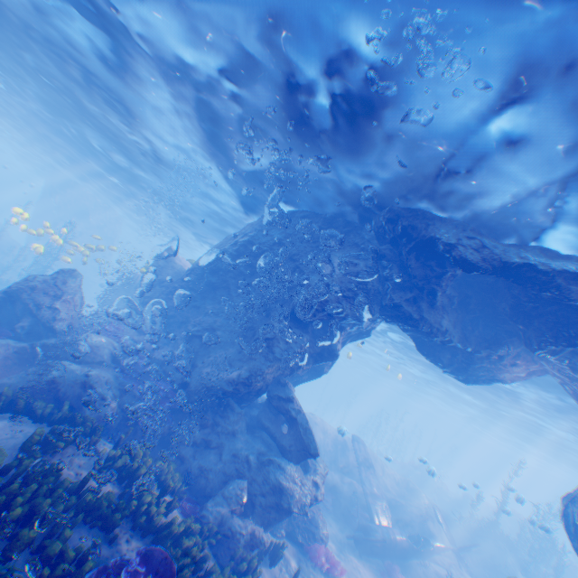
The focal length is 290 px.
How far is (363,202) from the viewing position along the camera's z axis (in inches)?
425

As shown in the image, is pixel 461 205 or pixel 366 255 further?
pixel 366 255

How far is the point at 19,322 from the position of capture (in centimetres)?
1188

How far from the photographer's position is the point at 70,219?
38.2 metres

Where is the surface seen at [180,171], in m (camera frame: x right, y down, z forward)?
(-6.41, -6.95, 17.03)

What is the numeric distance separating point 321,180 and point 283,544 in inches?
526

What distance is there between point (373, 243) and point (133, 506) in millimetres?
11242

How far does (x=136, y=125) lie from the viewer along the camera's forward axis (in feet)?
47.8

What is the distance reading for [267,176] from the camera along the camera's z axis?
41.3ft

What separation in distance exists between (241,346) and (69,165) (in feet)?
107

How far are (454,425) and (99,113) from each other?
9218 centimetres

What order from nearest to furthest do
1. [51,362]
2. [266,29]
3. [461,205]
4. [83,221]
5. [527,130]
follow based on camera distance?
[527,130] → [266,29] → [461,205] → [51,362] → [83,221]

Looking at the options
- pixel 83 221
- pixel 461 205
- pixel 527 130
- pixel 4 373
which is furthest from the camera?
pixel 83 221

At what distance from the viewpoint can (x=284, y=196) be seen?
13.4 metres

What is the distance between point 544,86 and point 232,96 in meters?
8.04

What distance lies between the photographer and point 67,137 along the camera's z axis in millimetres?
22547

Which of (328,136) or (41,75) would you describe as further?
(41,75)

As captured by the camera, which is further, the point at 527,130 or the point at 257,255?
the point at 257,255

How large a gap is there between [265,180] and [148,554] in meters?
12.5

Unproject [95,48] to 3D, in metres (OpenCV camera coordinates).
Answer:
(-7.19, -8.93, 10.73)

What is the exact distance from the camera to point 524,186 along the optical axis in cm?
702

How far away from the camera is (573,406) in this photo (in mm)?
18750

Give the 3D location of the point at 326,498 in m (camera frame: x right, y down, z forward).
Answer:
(2.35, 13.10, 18.11)
